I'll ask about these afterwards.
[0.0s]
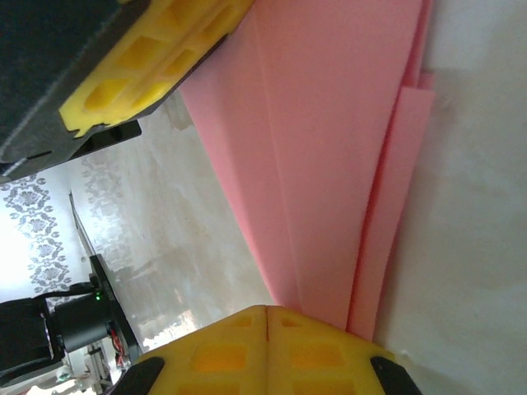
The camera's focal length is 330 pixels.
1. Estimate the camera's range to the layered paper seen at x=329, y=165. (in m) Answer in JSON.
{"value_m": 0.069}
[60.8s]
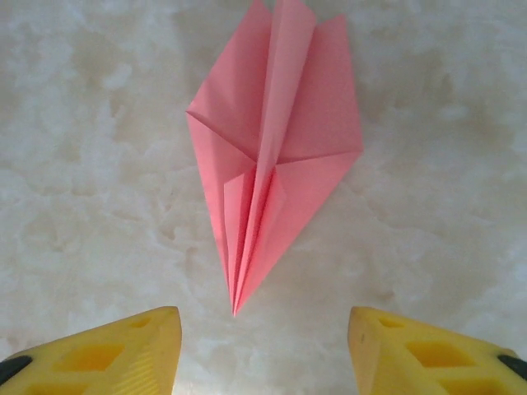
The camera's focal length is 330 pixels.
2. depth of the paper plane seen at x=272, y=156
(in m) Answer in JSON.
{"value_m": 0.208}
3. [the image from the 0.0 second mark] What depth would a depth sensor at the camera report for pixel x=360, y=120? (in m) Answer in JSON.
{"value_m": 0.060}
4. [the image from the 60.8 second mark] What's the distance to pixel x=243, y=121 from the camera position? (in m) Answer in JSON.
{"value_m": 0.222}
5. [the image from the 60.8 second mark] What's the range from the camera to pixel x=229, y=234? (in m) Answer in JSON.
{"value_m": 0.210}
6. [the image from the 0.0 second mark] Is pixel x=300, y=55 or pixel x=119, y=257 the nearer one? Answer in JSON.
{"value": "pixel x=300, y=55"}
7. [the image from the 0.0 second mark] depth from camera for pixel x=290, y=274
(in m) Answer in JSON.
{"value_m": 0.087}
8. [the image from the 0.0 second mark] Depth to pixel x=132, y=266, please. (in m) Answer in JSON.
{"value_m": 0.278}
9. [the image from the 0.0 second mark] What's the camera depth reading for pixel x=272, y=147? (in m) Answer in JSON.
{"value_m": 0.082}
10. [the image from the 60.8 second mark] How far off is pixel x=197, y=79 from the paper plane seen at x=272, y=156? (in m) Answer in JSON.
{"value_m": 0.084}
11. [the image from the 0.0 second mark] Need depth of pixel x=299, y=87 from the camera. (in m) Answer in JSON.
{"value_m": 0.070}
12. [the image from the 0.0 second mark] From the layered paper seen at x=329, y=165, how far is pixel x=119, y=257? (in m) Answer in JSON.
{"value_m": 0.308}
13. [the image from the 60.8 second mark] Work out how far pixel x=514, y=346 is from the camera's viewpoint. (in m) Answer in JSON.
{"value_m": 0.203}
